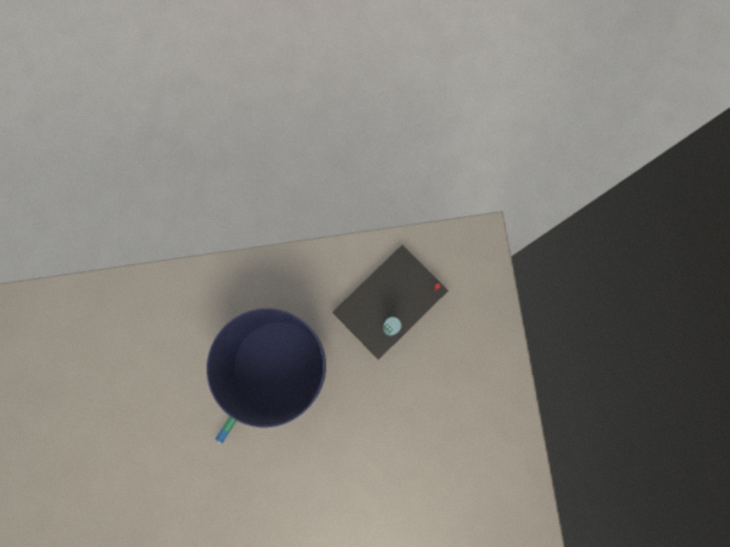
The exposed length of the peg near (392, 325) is 5.0 cm.
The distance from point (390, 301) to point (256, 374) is 18.3 cm.
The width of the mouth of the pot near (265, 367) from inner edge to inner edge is 11.9 cm.
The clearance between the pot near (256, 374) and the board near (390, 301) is 3.4 cm.
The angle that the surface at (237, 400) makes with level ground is 84°.
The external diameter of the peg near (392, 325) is 1.9 cm.
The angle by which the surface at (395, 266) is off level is 0°.
